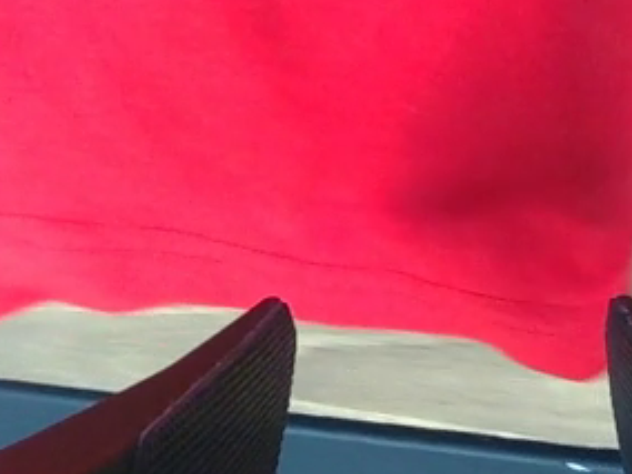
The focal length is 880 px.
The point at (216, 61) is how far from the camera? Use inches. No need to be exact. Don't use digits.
Seven inches.
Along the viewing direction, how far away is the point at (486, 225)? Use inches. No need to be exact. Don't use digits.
Seven inches.
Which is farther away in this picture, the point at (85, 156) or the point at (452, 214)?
The point at (85, 156).
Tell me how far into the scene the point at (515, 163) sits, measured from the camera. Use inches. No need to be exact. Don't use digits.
Six inches.
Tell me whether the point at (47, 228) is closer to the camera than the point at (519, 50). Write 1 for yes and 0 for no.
0
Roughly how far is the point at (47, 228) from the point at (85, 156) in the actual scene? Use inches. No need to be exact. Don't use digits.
One inch.
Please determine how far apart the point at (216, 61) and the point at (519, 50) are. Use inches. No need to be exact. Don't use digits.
Two inches.
